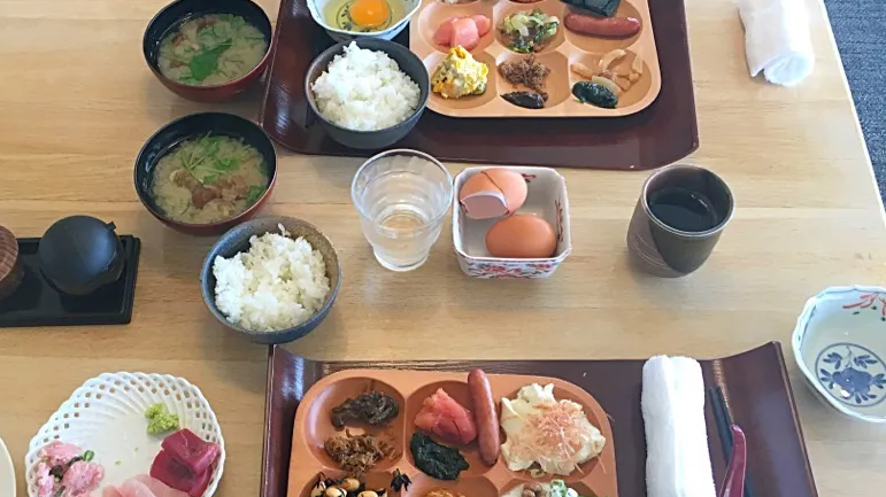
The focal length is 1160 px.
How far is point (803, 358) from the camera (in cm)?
99.0
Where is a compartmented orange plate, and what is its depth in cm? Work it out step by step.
Pixel: (548, 54)
Opposite edges: (413, 17), (659, 65)
Apparent span = √((659 - 413)² + (65 - 17)²) = 251 px
Real span ≈ 25.7 cm
Depth = focal length × real span / apparent span = 1160 × 25.7 / 251 = 118.8 cm
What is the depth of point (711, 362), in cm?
99.7
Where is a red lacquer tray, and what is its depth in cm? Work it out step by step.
Pixel: (497, 132)
Opposite edges: (269, 77), (693, 105)
Apparent span = √((693 - 269)² + (105 - 77)²) = 425 px
Real span ≈ 42.1 cm
Depth = focal length × real span / apparent span = 1160 × 42.1 / 425 = 114.9 cm
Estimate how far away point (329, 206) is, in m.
1.118
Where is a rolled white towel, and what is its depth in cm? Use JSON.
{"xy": [677, 440], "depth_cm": 92.7}
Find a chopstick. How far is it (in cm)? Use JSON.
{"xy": [727, 449], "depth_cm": 95.8}
